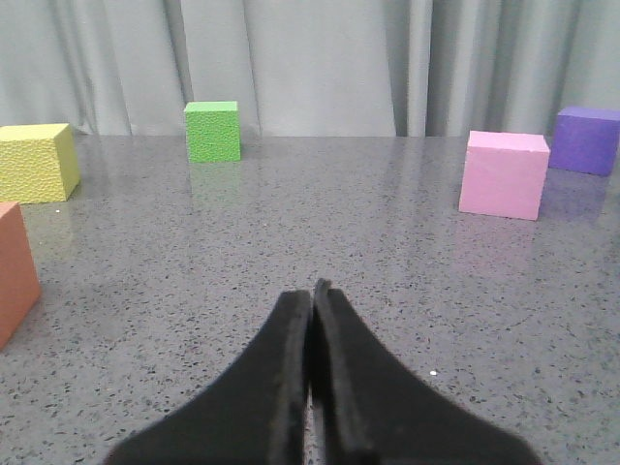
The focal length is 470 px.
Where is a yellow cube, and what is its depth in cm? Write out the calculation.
Location: (40, 171)
Edge pixels: (40, 125), (40, 201)
Span in pixels = 201 - 125 = 76 px
Real span ≈ 7.4 cm
Distance = focal length * real span / span in pixels = 470 * 7.4 / 76 = 45.8 cm
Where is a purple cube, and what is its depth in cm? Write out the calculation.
Location: (586, 136)
Edge pixels: (581, 172), (590, 109)
Span in pixels = sqrt((590 - 581)^2 + (172 - 109)^2) = 64 px
Real span ≈ 7.1 cm
Distance = focal length * real span / span in pixels = 470 * 7.1 / 64 = 52.1 cm
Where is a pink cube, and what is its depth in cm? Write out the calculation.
Location: (507, 164)
Edge pixels: (499, 215), (510, 133)
Span in pixels = sqrt((510 - 499)^2 + (215 - 133)^2) = 83 px
Real span ≈ 7.5 cm
Distance = focal length * real span / span in pixels = 470 * 7.5 / 83 = 42.5 cm
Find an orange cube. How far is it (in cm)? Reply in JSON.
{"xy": [20, 290], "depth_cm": 27.5}
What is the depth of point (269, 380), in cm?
7.5
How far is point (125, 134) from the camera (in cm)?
69.7
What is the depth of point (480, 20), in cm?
64.4
